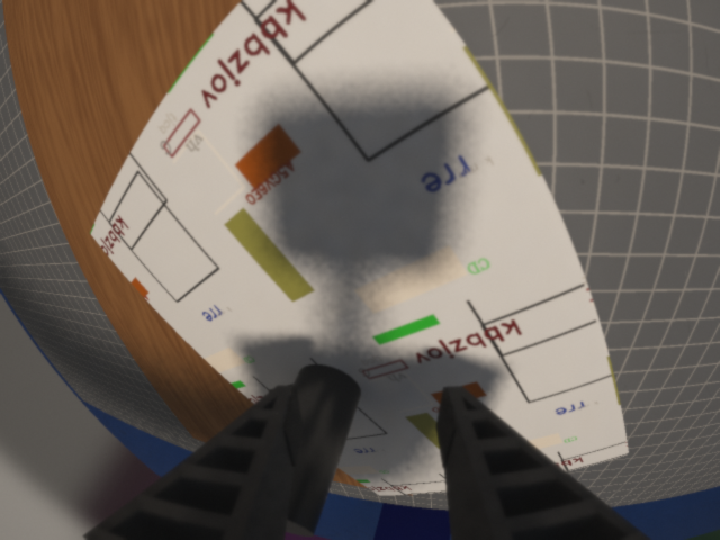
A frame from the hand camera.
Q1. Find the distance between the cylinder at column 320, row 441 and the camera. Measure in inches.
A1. 4.5 in

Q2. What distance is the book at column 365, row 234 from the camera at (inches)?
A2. 3.9 in

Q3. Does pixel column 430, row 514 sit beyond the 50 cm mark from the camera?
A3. yep

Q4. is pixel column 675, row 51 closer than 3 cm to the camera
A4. nope

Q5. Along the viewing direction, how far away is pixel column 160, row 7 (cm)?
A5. 8.8 cm

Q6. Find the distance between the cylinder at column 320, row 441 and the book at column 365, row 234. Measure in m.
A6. 0.073 m

